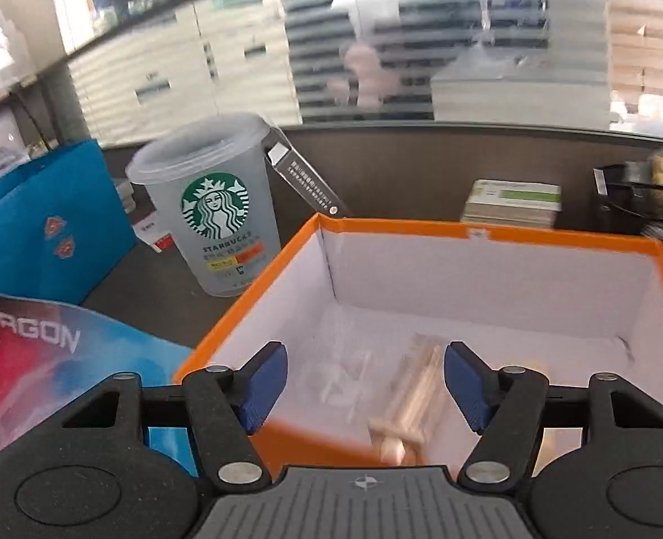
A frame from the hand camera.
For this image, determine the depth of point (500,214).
Its depth is about 392 mm.
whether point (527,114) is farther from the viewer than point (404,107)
nope
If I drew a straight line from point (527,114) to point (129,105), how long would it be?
approx 642 mm
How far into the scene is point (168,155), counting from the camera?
About 413 mm from the camera.
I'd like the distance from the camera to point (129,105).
It's about 653 mm away.
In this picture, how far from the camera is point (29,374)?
Its depth is about 419 mm.
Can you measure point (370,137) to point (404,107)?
Straight line: 54 mm.
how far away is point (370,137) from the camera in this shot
Roughly 469 mm.
